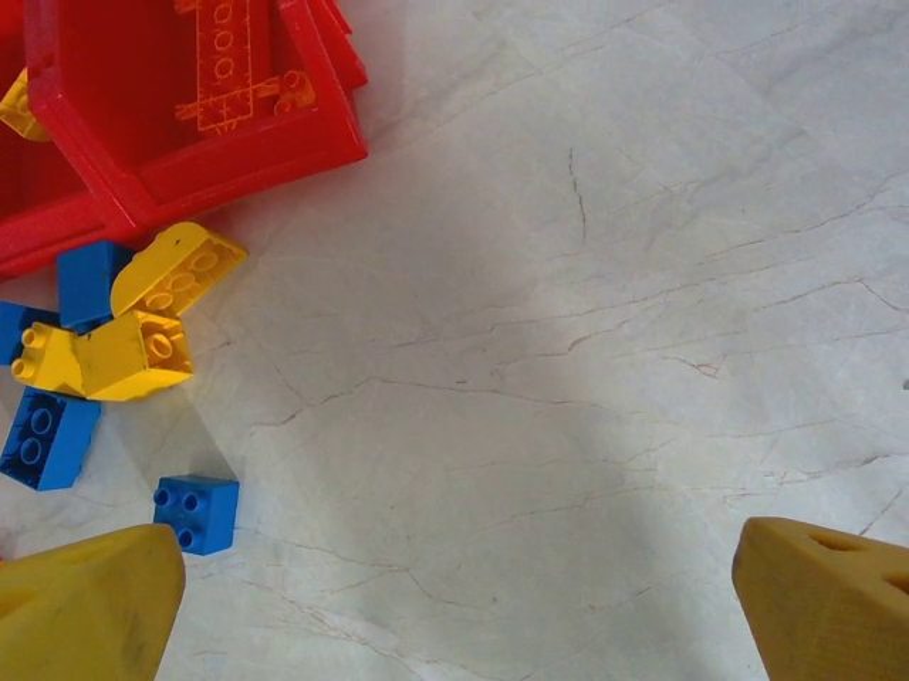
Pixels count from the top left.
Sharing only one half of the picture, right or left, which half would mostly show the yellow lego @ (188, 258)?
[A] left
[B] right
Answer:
A
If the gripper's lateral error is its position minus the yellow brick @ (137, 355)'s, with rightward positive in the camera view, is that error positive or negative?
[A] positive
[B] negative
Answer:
A
